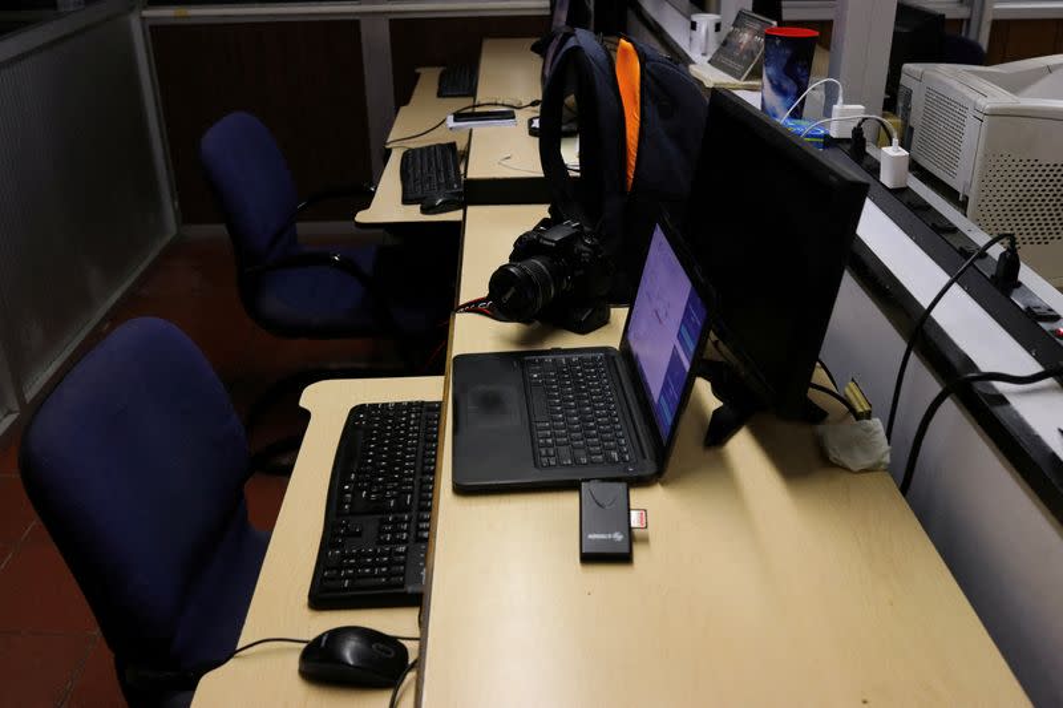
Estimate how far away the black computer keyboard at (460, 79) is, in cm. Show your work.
Opposite edges: (437, 81), (478, 81)
Physical size: about 16.1 cm
Apparent size = 478 - 437 = 41 px
Focal length: about 940 px
Depth = focal length * physical size / apparent size = 940 * 16.1 / 41 = 369.1 cm
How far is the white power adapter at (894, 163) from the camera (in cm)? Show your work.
Opposite edges: (894, 143), (894, 189)
Physical size: about 8.7 cm
Apparent size = 189 - 143 = 46 px
Depth = focal length * physical size / apparent size = 940 * 8.7 / 46 = 177.8 cm
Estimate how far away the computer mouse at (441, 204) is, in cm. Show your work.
Opposite edges: (419, 207), (463, 198)
Physical size: about 12.1 cm
Apparent size = sqrt((463 - 419)^2 + (207 - 198)^2) = 45 px
Depth = focal length * physical size / apparent size = 940 * 12.1 / 45 = 252.8 cm
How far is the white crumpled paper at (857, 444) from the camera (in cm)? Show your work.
Opposite edges: (820, 444), (888, 444)
Physical size: about 9.4 cm
Apparent size = 888 - 820 = 68 px
Depth = focal length * physical size / apparent size = 940 * 9.4 / 68 = 129.9 cm
